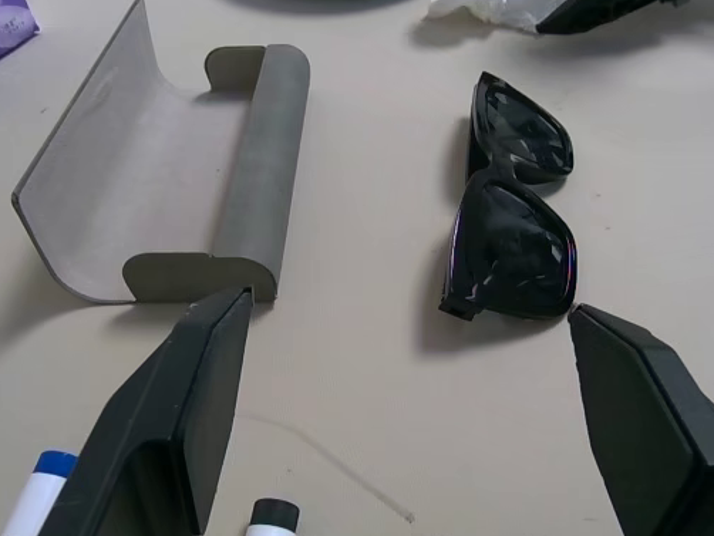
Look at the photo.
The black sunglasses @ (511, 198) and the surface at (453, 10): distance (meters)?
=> Close to 0.21 m.
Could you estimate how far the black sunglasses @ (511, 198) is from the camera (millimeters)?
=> It's about 239 mm away.
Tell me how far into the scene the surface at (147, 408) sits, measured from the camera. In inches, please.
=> 3 in, roughly.
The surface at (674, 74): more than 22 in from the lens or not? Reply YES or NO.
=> NO.
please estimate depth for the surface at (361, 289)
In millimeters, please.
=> Its depth is about 234 mm.
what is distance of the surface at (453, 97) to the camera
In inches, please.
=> About 13 in.
